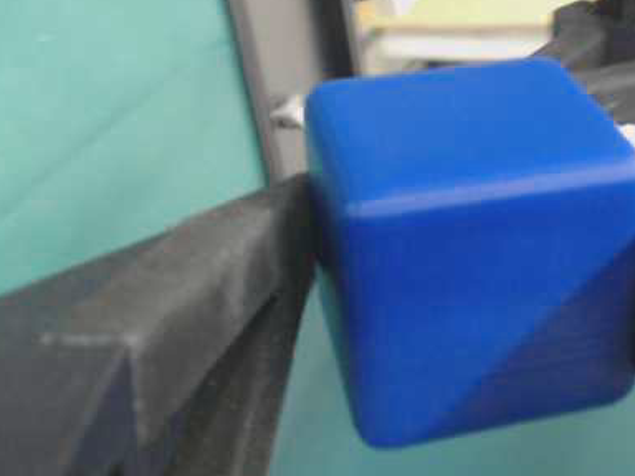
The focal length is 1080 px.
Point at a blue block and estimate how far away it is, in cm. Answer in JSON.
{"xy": [486, 204], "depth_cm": 12.2}
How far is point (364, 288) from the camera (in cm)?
12.5
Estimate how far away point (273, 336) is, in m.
0.137
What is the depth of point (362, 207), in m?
0.119
